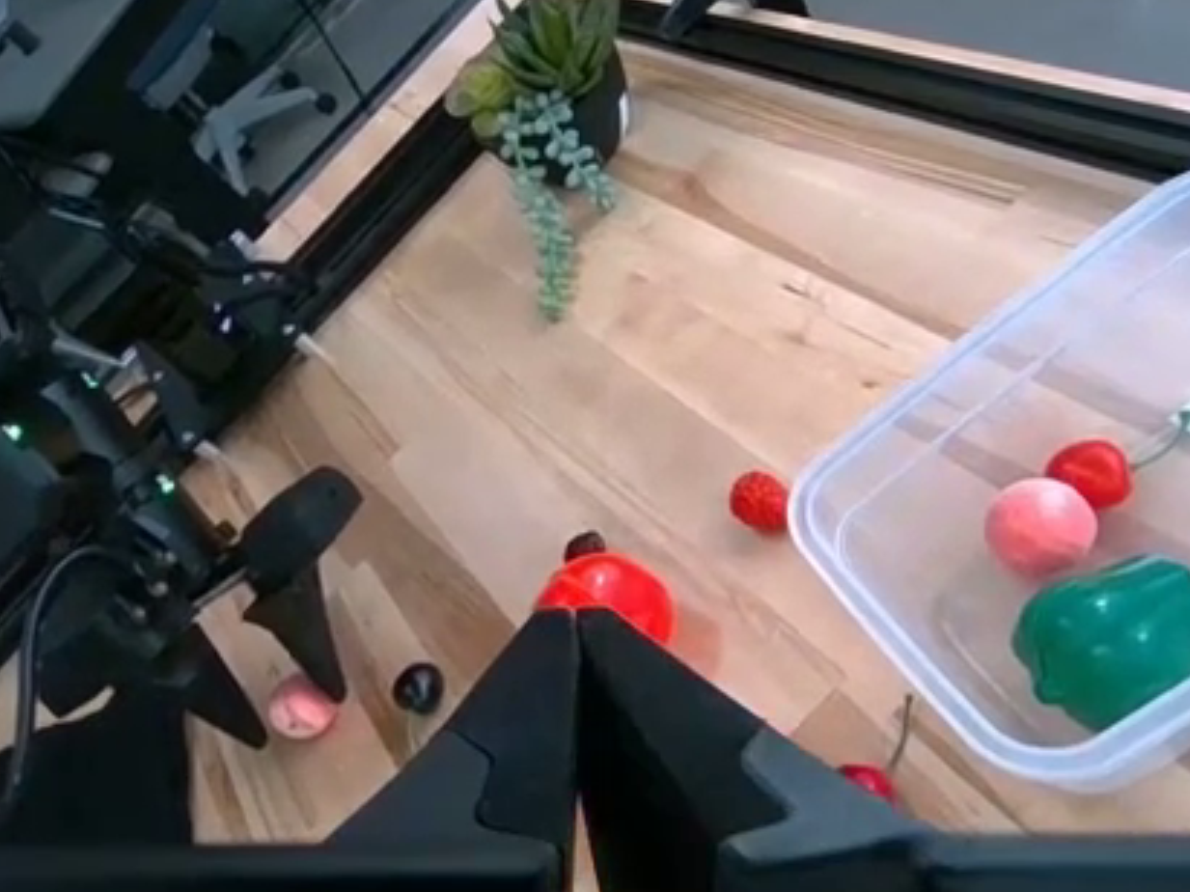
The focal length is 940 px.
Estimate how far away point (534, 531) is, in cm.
48.2
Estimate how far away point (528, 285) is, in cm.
58.9
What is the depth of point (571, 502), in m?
0.477
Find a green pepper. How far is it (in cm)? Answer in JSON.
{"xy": [1121, 627], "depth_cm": 27.1}
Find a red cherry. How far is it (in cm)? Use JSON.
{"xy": [1093, 473], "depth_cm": 32.0}
